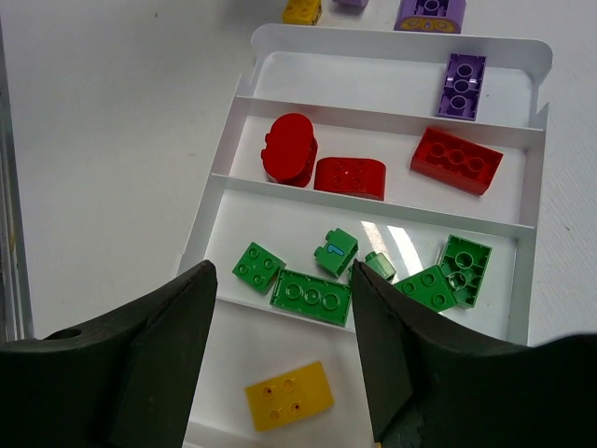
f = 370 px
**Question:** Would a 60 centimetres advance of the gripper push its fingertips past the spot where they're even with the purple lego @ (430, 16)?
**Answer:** Yes

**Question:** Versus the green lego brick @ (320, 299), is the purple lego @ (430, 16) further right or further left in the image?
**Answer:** right

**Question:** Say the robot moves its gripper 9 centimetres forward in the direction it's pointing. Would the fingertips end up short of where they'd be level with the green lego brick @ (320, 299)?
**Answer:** No

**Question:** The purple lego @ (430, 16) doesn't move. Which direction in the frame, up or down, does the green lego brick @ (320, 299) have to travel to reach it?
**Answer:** up

